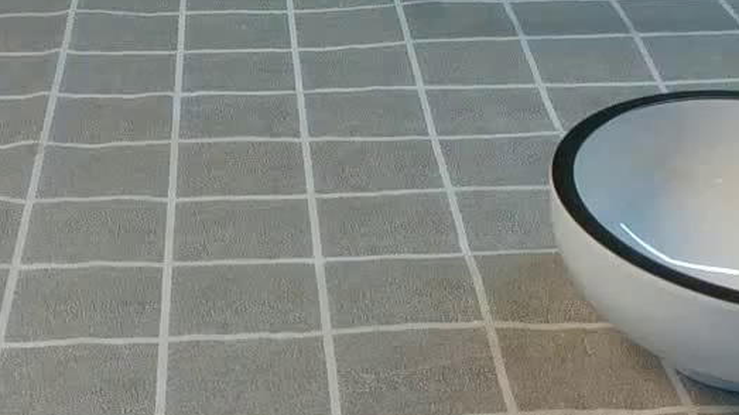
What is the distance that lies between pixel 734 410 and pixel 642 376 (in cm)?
2.6

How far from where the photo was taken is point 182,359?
1.195ft

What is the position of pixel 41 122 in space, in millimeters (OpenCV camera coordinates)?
(-124, -32, 481)

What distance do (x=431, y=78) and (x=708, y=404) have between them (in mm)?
208

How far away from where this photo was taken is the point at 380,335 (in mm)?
376

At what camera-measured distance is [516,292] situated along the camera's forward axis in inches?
15.58

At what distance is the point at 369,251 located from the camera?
41.3 centimetres

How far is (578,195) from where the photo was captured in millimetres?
347

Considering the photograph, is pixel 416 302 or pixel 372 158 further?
pixel 372 158

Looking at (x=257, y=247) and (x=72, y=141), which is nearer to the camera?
(x=257, y=247)

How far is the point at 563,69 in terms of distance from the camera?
52.7cm

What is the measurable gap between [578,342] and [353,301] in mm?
68

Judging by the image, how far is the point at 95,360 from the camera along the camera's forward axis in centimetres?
36.2

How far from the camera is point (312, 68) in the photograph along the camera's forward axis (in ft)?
1.72

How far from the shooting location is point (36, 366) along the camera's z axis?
359 mm

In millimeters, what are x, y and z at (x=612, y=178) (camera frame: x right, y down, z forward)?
(71, -8, 375)

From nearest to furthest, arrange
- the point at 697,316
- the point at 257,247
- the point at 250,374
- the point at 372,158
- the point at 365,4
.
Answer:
1. the point at 697,316
2. the point at 250,374
3. the point at 257,247
4. the point at 372,158
5. the point at 365,4

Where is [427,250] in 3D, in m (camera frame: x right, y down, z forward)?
(0.019, 0.014, 0.414)

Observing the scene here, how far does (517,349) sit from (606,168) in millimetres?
59

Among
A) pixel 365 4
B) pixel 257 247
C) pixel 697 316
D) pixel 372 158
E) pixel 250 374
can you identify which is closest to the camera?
pixel 697 316

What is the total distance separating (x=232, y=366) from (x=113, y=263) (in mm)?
66

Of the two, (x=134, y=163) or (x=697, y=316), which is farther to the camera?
(x=134, y=163)

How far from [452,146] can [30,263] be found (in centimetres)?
16.1
